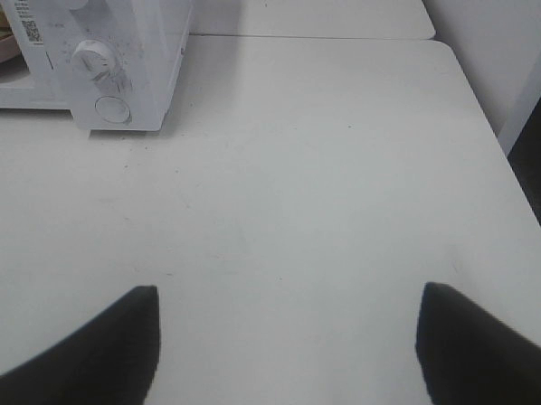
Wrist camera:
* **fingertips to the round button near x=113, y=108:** 0.434 metres.
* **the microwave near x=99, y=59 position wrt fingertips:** Left: 0.171 metres, up: 0.043 metres, forward: 0.349 metres.
